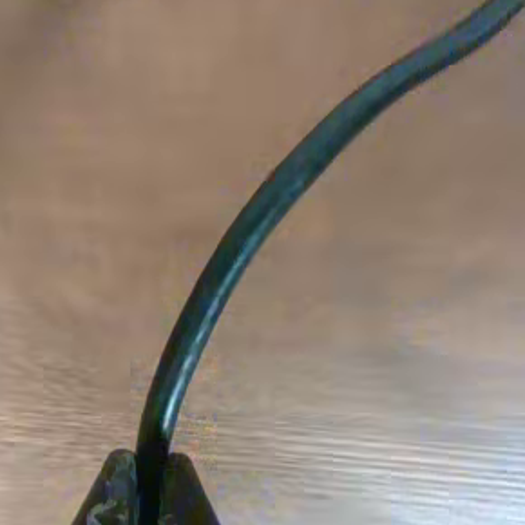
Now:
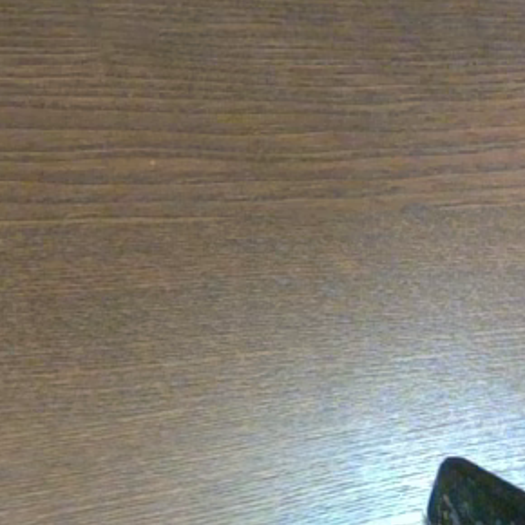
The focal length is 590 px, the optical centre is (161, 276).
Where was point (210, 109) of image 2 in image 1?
out of view
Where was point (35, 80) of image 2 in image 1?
out of view
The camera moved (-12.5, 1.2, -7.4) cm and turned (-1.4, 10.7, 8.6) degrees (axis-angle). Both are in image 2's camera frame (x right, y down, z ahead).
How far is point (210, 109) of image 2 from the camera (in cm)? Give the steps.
In image 1: out of view, so can't triangulate
Estimated depth: about 21.9 cm
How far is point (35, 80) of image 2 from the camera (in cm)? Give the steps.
In image 1: out of view, so can't triangulate
Estimated depth: about 20.6 cm
